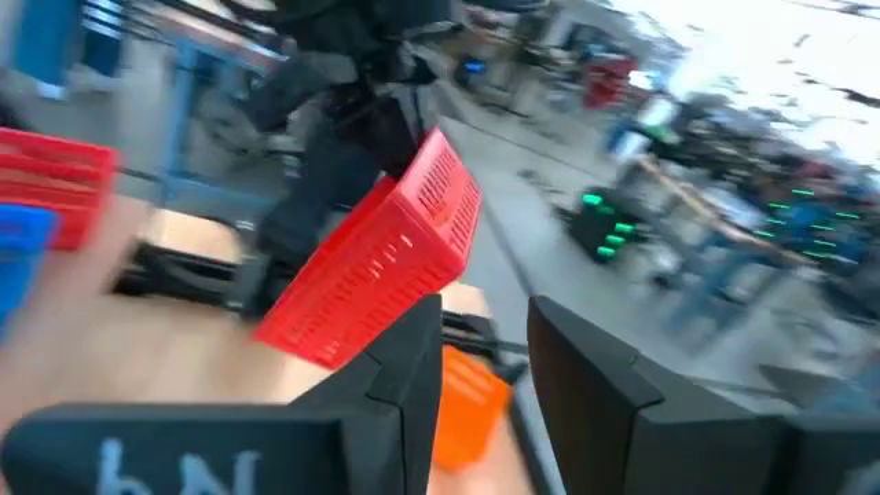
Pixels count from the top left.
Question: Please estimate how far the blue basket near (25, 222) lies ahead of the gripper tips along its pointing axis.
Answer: 22.5 cm.

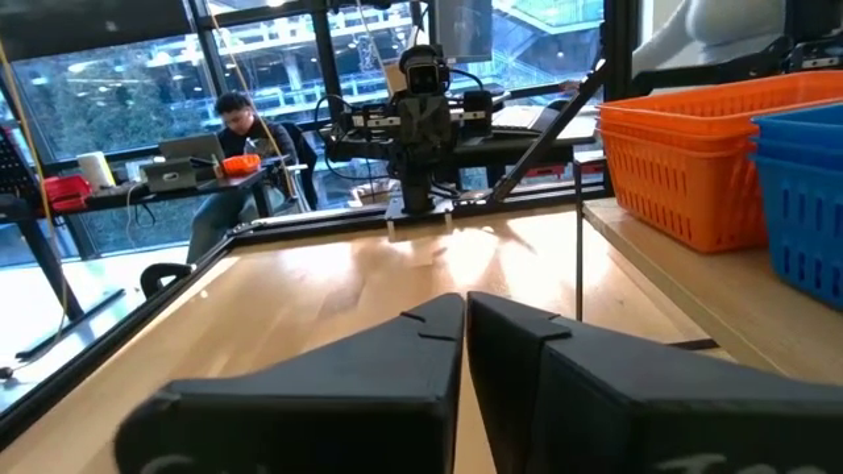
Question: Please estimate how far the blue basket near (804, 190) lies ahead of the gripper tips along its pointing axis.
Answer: 6.4 cm.

